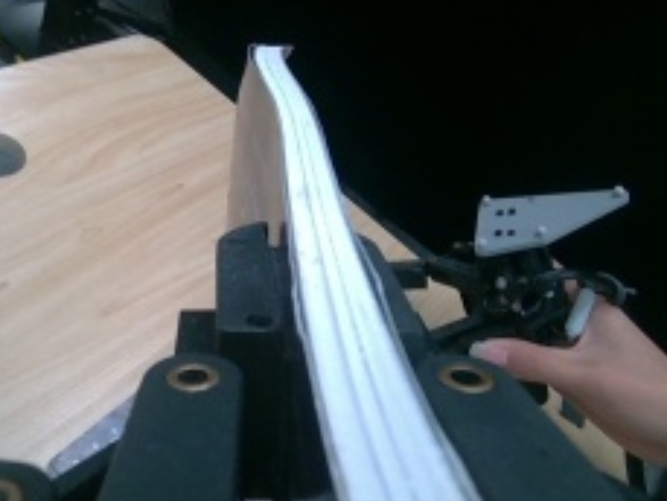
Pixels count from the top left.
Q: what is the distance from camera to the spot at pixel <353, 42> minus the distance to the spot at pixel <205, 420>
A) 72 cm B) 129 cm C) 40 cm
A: B
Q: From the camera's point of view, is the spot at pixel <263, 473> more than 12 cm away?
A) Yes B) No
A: B
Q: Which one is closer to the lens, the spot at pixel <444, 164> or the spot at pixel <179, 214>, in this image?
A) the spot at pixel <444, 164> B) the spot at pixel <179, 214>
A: B
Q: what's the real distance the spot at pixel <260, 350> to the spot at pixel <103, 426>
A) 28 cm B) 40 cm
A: A
